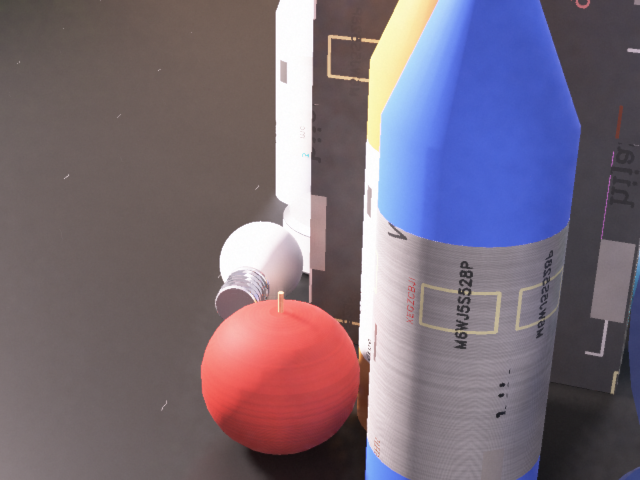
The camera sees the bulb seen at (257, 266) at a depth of 63.1 cm.
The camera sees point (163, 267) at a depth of 71.3 cm.
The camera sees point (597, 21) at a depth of 50.9 cm.
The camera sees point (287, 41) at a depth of 76.0 cm.
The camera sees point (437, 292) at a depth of 41.0 cm.
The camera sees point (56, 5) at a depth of 137.8 cm.
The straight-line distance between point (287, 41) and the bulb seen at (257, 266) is 20.2 cm.
